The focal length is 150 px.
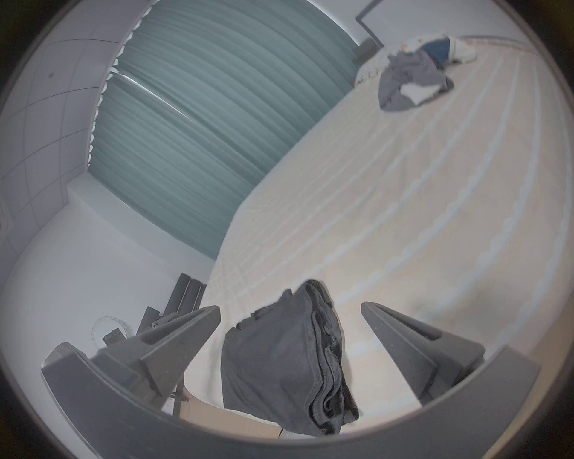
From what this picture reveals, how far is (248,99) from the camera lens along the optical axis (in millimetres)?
1161

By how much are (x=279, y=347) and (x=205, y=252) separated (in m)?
2.451

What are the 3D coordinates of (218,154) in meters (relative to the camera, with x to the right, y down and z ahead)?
(-0.720, -0.796, 1.461)

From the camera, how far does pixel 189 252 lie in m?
2.171

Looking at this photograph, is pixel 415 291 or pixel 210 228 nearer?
pixel 415 291

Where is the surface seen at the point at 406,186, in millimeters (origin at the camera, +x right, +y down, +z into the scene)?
(200, -73, 215)

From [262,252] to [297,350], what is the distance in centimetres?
34.0

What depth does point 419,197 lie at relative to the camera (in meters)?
0.188

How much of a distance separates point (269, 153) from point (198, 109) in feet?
2.809

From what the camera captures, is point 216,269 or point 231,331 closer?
point 231,331

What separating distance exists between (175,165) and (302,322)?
2017 millimetres

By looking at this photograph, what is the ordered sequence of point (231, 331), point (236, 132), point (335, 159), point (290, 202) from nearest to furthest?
point (231, 331)
point (335, 159)
point (290, 202)
point (236, 132)

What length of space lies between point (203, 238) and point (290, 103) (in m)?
2.032

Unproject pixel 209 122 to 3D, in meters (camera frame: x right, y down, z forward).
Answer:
(-0.769, -1.068, 1.250)

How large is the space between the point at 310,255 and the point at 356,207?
13.3 cm

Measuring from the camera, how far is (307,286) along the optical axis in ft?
0.806

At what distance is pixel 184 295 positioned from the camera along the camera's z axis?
1783 millimetres

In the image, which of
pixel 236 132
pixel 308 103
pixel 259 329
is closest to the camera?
pixel 259 329

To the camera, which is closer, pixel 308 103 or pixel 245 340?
pixel 245 340

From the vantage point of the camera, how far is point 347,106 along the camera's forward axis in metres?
0.720

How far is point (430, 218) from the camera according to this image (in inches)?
6.40

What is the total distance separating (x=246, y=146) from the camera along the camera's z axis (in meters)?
1.443

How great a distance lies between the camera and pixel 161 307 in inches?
62.65
